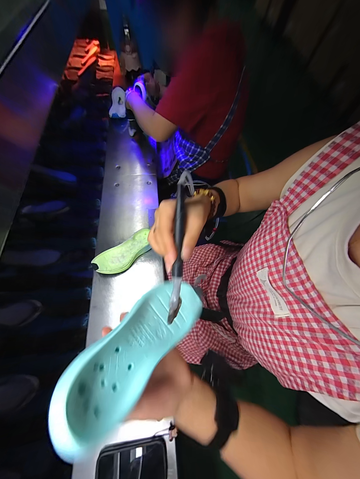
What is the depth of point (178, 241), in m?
0.194
